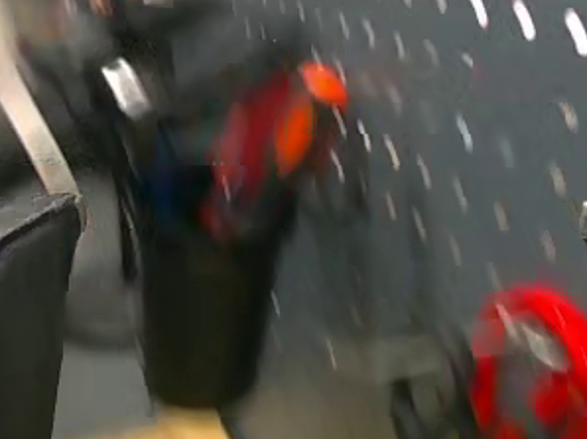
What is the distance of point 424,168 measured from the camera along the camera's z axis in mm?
324

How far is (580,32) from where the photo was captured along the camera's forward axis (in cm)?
23.5

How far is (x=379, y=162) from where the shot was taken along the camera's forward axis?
35.3 cm

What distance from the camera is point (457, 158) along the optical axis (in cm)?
30.1

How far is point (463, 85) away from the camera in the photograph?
0.947 ft

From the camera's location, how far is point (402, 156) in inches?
13.23

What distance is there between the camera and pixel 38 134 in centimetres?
25.1

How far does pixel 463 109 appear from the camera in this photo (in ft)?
0.957

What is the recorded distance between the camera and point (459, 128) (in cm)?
29.6

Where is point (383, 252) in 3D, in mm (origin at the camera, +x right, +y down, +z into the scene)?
(42, 15, 365)
